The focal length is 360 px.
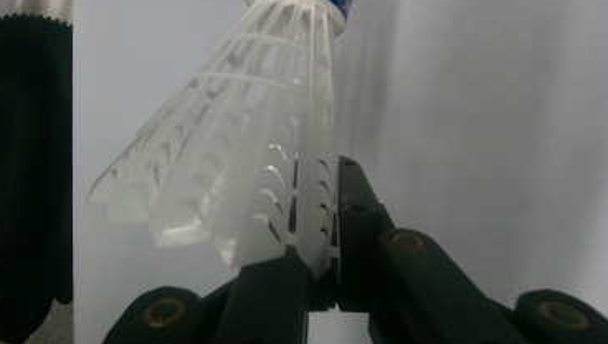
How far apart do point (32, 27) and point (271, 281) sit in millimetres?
189

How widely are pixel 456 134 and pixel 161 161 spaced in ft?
0.420

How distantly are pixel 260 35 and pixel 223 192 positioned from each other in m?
0.028

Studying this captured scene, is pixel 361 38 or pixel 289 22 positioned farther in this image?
pixel 361 38

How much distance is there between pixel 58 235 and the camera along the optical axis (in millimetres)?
203

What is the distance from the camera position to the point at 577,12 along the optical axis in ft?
0.465

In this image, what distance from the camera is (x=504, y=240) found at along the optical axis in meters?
0.159

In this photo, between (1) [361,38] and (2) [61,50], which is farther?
(2) [61,50]

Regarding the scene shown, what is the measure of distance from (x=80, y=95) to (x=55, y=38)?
0.042 metres

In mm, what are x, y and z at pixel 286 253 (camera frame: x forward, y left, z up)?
(70, 3, -16)

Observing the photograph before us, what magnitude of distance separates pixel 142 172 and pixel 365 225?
0.145 ft

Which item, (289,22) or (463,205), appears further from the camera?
(463,205)

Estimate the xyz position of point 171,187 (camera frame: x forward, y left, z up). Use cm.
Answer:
(5.8, 2.2, -0.3)

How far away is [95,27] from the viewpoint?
15.6cm

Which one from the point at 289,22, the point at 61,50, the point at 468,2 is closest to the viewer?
the point at 289,22

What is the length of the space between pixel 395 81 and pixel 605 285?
0.408 feet

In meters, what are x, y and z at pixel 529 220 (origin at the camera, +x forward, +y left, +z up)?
(0.157, -0.096, -0.021)

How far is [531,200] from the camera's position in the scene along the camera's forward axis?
0.509 ft

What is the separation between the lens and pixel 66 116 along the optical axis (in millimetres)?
187

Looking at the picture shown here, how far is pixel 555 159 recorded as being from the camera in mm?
152

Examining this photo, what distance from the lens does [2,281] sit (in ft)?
0.610

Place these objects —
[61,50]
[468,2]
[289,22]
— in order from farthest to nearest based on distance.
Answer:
[61,50] → [468,2] → [289,22]

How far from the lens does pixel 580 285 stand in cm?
16.0
